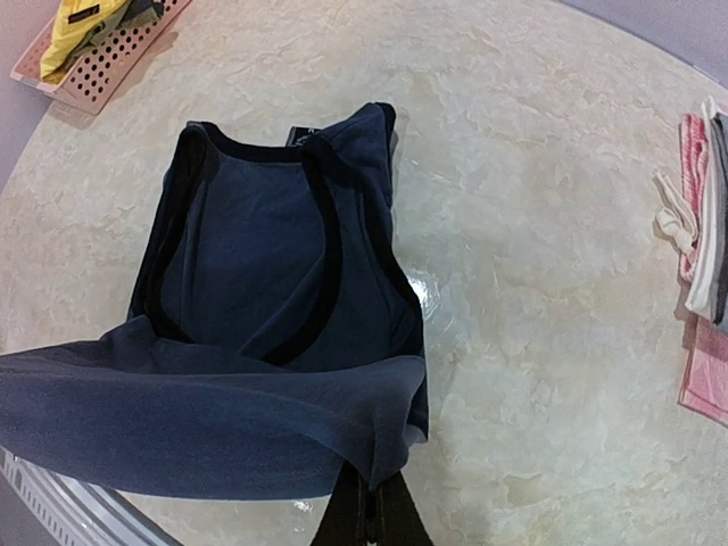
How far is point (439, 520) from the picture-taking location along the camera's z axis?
25.6 cm

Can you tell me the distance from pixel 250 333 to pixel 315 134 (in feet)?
0.571

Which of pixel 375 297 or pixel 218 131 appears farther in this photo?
pixel 218 131

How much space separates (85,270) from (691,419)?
0.617 meters

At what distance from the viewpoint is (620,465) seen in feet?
0.801

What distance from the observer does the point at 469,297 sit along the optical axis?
11.56 inches

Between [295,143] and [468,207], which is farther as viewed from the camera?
[295,143]

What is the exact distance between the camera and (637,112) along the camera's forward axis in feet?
1.022

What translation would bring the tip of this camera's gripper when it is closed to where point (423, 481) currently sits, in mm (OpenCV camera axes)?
(43, 108, 172)

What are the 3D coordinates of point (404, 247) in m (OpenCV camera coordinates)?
(0.031, -0.019, 0.309)

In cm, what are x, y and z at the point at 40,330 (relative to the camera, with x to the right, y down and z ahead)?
(-38.3, 6.9, 34.2)

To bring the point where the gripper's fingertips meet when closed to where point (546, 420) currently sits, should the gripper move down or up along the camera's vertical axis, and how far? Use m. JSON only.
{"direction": "down", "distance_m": 0.062}

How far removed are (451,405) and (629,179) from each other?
0.261 m

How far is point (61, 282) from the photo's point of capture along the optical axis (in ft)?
1.151

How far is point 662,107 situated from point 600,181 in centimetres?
14.7

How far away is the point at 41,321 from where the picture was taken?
1.130 ft

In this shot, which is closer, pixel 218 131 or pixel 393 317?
pixel 393 317

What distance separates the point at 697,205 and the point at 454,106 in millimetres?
253

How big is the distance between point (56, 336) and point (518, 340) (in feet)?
1.540

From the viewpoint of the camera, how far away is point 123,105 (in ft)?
1.311

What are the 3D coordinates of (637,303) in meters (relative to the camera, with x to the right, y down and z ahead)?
(0.230, 0.027, 0.273)

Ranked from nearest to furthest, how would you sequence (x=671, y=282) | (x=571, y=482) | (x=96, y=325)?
(x=571, y=482) → (x=671, y=282) → (x=96, y=325)

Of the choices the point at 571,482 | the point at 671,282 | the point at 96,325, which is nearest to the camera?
the point at 571,482

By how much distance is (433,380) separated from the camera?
283 millimetres

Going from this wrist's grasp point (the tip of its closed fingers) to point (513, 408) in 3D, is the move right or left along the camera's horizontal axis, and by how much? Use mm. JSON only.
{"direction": "right", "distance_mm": 111}

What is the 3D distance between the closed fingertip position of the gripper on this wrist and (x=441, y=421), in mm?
199

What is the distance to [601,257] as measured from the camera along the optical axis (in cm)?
28.6
